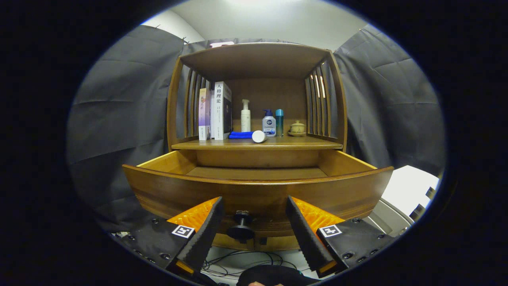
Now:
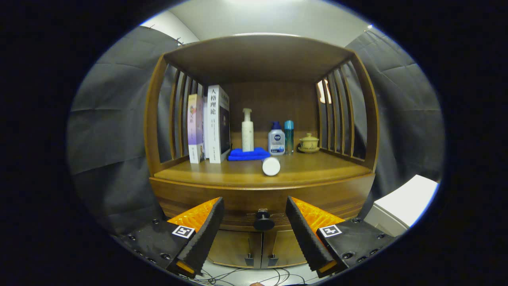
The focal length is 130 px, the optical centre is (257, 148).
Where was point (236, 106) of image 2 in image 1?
[237, 97]
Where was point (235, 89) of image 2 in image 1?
[236, 84]
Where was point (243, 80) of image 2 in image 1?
[245, 74]
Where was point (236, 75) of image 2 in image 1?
[237, 69]
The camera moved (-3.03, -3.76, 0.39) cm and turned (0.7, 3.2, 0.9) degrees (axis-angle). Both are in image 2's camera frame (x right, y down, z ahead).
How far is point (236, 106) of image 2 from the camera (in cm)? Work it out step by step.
In image 1: (237, 97)
Lens distortion: too large to triangulate
Depth ≈ 60.0 cm
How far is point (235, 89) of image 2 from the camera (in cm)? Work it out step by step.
In image 1: (236, 84)
Lens distortion: too large to triangulate
Depth ≈ 58.8 cm
